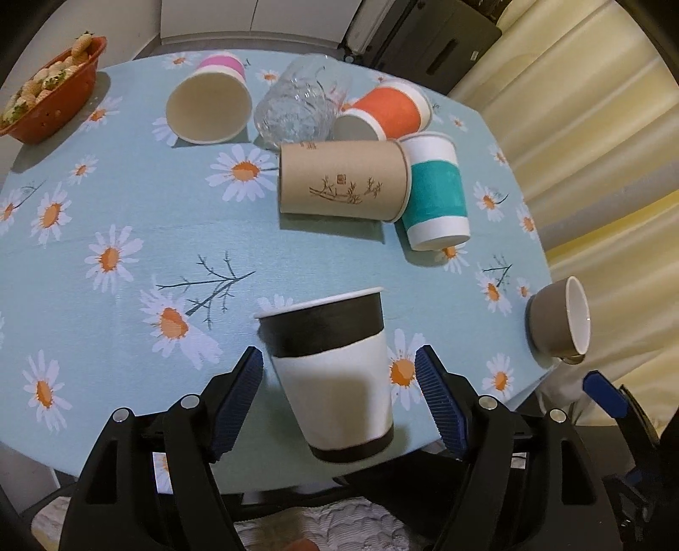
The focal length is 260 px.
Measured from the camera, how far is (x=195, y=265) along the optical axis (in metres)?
0.165

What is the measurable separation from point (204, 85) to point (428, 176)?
19.4 cm

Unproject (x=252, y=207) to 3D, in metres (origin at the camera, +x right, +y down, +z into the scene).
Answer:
(-0.069, -0.060, 0.192)

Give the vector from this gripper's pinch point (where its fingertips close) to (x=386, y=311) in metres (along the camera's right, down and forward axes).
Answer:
(0.037, -0.012, 0.077)

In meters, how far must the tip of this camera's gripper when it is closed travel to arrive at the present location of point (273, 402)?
0.070

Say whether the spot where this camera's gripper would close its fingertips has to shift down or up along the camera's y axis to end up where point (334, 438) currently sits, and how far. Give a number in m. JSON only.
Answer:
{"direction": "down", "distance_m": 0.047}

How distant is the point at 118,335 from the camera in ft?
0.430

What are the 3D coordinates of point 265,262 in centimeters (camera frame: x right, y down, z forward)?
(-5.4, -1.5, 18.4)

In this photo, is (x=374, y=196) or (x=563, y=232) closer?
(x=374, y=196)

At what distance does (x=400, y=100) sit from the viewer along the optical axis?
203 mm

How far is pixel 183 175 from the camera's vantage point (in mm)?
177

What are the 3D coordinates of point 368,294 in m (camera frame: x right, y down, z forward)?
(0.014, 0.005, 0.125)

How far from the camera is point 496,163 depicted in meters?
0.362

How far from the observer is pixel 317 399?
12.0 centimetres

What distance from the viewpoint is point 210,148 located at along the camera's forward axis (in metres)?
0.191

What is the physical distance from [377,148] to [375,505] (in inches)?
21.51

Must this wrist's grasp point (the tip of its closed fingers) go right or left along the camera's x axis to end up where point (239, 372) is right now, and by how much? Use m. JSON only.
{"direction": "left", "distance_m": 0.037}

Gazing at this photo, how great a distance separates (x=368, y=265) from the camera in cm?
21.3

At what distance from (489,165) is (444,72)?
87.1 centimetres

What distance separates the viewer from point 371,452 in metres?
0.122

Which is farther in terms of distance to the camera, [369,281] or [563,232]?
[563,232]

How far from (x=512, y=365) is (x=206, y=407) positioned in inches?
12.07

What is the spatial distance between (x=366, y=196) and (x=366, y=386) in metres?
0.122

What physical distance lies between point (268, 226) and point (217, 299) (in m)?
0.067

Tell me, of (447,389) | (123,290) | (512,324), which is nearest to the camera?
(447,389)

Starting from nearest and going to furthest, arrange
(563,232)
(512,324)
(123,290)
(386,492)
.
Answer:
(123,290), (512,324), (386,492), (563,232)
